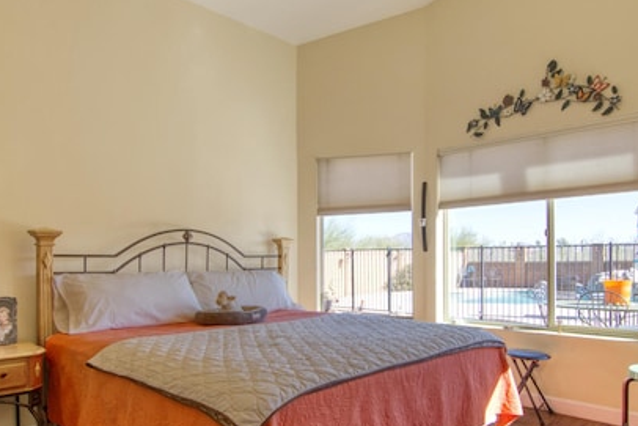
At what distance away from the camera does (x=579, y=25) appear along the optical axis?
3.60 metres

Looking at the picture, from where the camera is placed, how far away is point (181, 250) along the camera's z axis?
156 inches

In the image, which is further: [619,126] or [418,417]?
[619,126]

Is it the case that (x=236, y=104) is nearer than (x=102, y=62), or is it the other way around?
(x=102, y=62)

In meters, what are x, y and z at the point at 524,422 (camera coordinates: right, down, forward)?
(1.45, 1.48, 3.31)

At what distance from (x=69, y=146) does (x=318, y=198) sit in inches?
86.8

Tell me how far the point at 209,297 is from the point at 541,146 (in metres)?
2.76

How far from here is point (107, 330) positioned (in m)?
2.91

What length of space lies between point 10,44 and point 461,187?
3.37 m

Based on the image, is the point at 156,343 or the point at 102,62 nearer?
the point at 156,343

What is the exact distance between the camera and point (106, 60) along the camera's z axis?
3659 mm

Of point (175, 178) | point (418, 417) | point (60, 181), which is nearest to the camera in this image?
point (418, 417)

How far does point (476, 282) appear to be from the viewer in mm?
4124

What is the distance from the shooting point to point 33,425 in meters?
3.08

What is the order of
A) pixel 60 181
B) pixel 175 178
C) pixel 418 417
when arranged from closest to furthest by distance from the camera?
pixel 418 417 < pixel 60 181 < pixel 175 178

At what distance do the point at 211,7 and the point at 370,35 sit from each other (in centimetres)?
142

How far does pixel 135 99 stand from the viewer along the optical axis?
380cm

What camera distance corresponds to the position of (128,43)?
12.4 ft

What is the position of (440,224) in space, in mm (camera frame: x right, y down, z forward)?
(1068, 105, 4266)

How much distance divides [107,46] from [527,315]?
377 cm

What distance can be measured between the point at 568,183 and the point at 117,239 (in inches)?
132

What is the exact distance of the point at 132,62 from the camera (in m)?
3.80

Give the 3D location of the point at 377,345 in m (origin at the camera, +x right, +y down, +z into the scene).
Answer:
(0.28, 0.62, 2.26)
